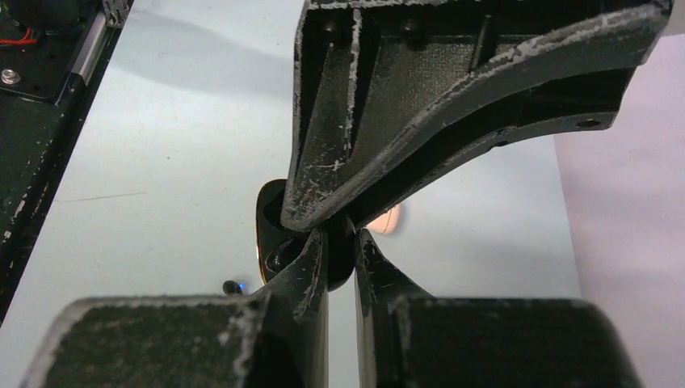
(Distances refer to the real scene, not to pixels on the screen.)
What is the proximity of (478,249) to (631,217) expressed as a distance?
0.766 ft

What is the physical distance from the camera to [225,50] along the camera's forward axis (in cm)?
44.8

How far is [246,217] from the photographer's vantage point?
0.387 m

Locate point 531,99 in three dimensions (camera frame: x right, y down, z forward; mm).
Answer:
(67, -35, 124)

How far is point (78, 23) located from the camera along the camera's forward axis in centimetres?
37.8

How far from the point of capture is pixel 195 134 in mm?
397

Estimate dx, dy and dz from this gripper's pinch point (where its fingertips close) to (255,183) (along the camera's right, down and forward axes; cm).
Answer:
(-10.4, -3.1, 25.4)

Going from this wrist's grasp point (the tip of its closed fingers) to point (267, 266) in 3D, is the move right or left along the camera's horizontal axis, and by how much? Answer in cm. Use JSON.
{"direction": "left", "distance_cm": 3.4}

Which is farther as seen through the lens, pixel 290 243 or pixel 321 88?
pixel 290 243

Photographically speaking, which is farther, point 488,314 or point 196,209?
point 196,209

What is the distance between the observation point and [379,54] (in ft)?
0.385

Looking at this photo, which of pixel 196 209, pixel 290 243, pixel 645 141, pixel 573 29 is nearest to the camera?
pixel 573 29

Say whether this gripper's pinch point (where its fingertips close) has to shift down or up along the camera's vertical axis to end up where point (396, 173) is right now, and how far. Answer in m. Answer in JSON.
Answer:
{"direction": "up", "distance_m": 0.026}

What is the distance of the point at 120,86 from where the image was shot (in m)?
0.382

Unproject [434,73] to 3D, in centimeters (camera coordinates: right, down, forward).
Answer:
(2.8, -3.8, 10.7)

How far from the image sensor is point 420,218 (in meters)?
0.476

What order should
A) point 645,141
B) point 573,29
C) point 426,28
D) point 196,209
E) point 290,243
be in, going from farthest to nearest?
point 645,141, point 196,209, point 290,243, point 426,28, point 573,29

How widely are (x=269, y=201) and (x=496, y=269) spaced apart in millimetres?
431

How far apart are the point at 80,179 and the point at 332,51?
0.334 m

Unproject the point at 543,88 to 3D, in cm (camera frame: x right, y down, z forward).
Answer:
(7.0, -3.8, 12.3)

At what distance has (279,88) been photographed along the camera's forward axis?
459 millimetres

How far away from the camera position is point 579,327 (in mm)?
33

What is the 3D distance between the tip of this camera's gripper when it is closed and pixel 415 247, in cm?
32.6

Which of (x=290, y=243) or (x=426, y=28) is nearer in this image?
(x=426, y=28)

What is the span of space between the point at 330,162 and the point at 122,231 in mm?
305

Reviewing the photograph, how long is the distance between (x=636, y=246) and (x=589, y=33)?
557 mm

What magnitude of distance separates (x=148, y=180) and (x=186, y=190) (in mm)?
38
